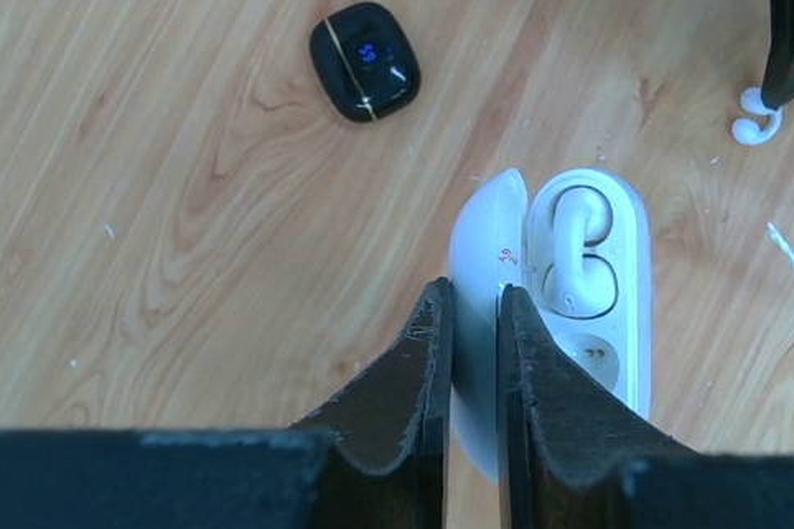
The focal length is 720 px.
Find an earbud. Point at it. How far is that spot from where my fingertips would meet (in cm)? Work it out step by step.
Where the fingertips would meet: pixel (478, 299), depth ~ 14.9 cm
Earbud: pixel (582, 284), depth ~ 14.5 cm
Ahead = object depth - fingertip depth = 14.5 - 14.9 = -0.4 cm
Right of the fingertips ~ 2.1 cm
Down from the fingertips ~ -0.4 cm
Straight-line distance = sqrt(ahead**2 + right**2 + down**2) = sqrt((-0.4)**2 + 2.1**2 + (-0.4)**2) = 2.2 cm
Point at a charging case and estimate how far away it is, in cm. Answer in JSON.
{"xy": [499, 243], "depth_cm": 14.1}
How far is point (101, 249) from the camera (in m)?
0.340
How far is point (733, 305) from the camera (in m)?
0.341
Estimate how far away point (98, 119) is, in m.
0.344
